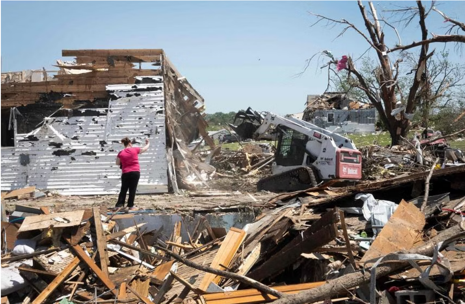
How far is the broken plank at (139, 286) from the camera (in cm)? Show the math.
Endpoints: (129, 285), (149, 285)
Actual size: about 26.5 cm
Size in pixels = 149 - 129 = 20 px
Focal length: about 460 px
Depth = focal length * actual size / size in pixels = 460 * 26.5 / 20 = 609.5 cm
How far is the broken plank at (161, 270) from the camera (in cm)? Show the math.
Endpoints: (173, 260), (159, 279)
Actual size: about 33.1 cm
Size in pixels = sqrt((173 - 159)^2 + (279 - 260)^2) = 24 px
Depth = focal length * actual size / size in pixels = 460 * 33.1 / 24 = 634.4 cm
